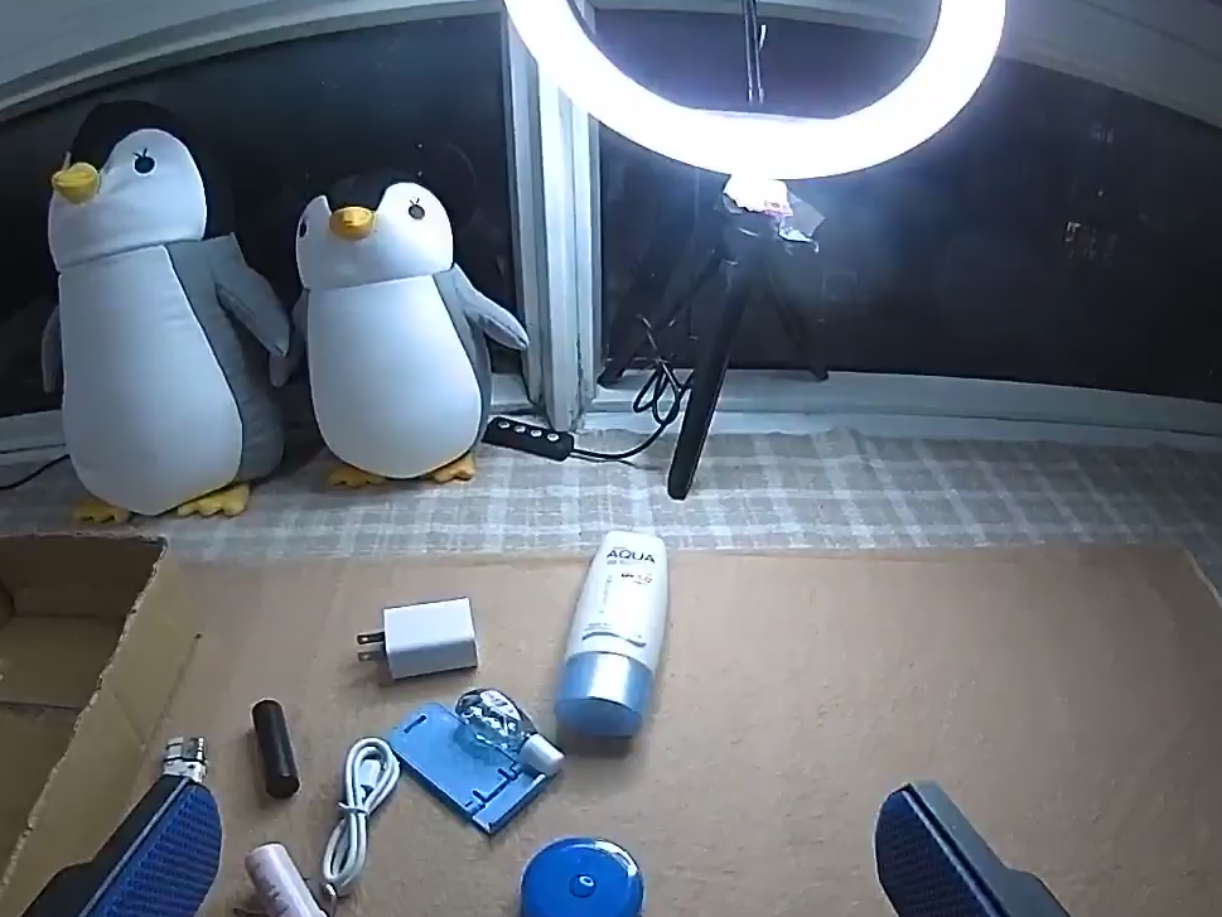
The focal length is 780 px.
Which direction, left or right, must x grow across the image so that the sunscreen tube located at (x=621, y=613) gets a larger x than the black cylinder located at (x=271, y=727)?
Right.
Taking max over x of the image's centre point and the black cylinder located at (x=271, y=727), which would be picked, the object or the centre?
The centre.
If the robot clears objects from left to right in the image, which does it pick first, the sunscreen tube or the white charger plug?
The white charger plug.
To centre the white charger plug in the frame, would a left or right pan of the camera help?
Left.
